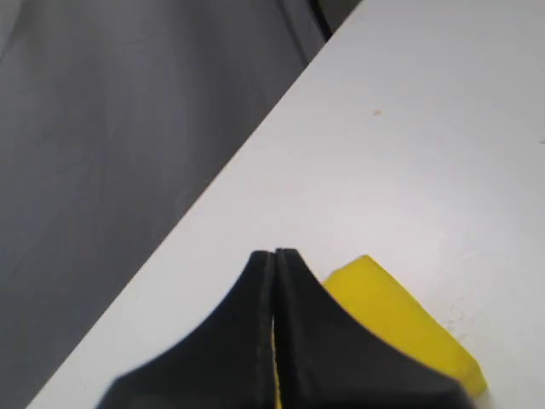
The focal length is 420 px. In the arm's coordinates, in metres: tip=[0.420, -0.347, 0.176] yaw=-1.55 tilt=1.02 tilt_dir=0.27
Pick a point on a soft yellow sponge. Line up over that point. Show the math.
Soft yellow sponge: at (371, 296)
Going straight down, the gripper lands at: (392, 404)
Error right in the picture ≈ 0.005 m (as if seen from straight overhead; perspective puts the point's pixel left of the landing spot)
Error up in the picture ≈ 0.053 m
Picture right, in the arm's axes = (cos(yaw), sin(yaw)) = (cos(-1.55), sin(-1.55)) = (0.021, -1.000)
Picture up, in the arm's axes = (-sin(yaw), cos(yaw)) = (1.000, 0.021)
Move = error right * picture right + error up * picture up = 0.005 * (0.021, -1.000) + 0.053 * (1.000, 0.021) = (0.053, -0.004) m
Goal = tip + move = (0.420, -0.347) + (0.053, -0.004) = (0.473, -0.351) m
Distance to move = sqrt(0.053^2 + (-0.004)^2) = 0.053 m
Lined up to begin with (within 0.02 m)? 0.053 >= 0.02, so no
